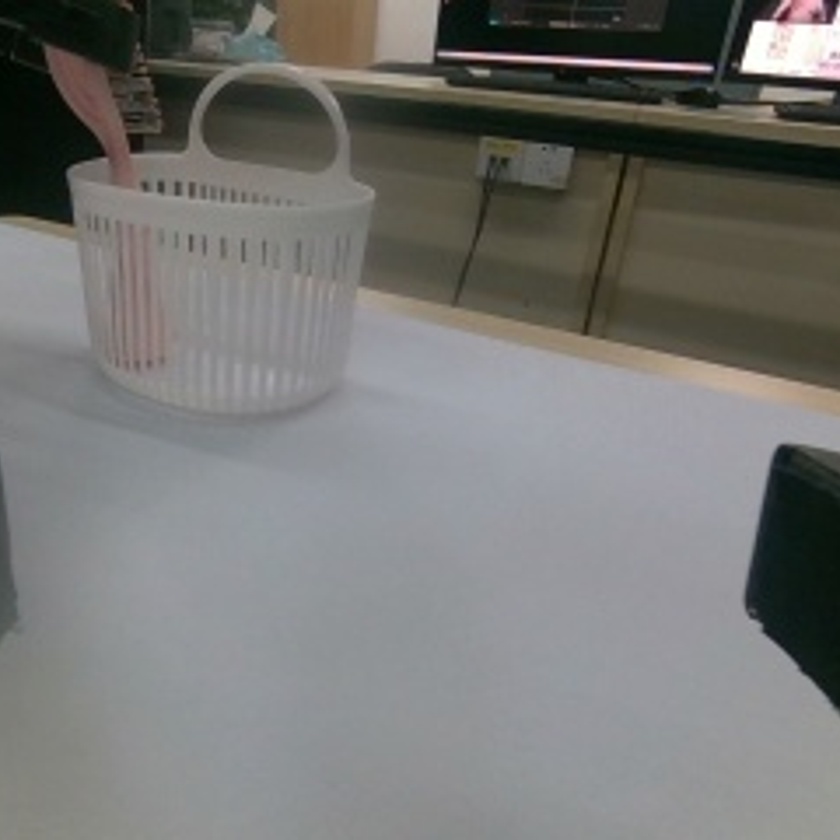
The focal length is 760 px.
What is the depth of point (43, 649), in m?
0.211
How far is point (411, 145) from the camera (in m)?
1.471
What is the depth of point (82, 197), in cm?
31.9
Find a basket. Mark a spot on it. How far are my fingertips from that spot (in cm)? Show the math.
Where the fingertips would meet: pixel (370, 477), depth ≈ 11.2 cm
Basket: pixel (218, 278), depth ≈ 30.8 cm
Ahead = object depth − fingertip depth = 30.8 − 11.2 = 19.6 cm
Right of the fingertips ≈ -4.5 cm
Down from the fingertips ≈ -6.6 cm
Total distance = √(ahead² + right² + down²) = √(19.6² + (-4.5)² + (-6.6)²) = 21.2 cm
